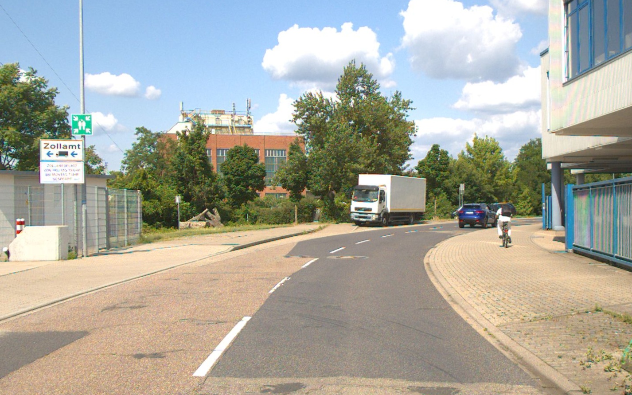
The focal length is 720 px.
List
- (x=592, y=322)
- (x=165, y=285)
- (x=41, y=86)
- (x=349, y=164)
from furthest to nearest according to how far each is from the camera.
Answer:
1. (x=349, y=164)
2. (x=41, y=86)
3. (x=165, y=285)
4. (x=592, y=322)

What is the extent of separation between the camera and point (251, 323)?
994cm

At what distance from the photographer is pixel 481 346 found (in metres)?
8.29

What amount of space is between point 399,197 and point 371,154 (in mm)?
3713

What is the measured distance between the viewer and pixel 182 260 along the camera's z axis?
21.9 meters

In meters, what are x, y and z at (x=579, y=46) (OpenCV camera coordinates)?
(9.57, -5.22, 25.80)

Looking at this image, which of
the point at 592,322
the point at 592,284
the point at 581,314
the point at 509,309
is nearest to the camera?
the point at 592,322

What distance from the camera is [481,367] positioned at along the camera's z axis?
278 inches

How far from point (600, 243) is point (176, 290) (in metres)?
11.6

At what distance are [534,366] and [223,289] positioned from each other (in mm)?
7736

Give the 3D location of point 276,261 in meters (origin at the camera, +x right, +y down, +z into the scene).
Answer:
(-1.16, 1.79, 21.03)

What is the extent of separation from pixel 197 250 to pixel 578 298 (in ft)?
52.9

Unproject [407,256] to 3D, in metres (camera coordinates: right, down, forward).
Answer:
(2.97, 1.84, 23.18)

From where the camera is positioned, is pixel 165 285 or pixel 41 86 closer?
pixel 165 285

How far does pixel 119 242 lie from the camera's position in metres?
26.3

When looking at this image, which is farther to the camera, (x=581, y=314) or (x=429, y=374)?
(x=581, y=314)

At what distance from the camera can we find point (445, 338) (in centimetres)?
869

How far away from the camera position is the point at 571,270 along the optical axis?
16.4m

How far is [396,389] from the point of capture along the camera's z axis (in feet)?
20.6

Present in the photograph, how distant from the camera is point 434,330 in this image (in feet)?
30.6

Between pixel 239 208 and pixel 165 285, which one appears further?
pixel 239 208

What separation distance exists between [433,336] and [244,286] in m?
6.36

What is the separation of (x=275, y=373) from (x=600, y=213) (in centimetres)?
1476
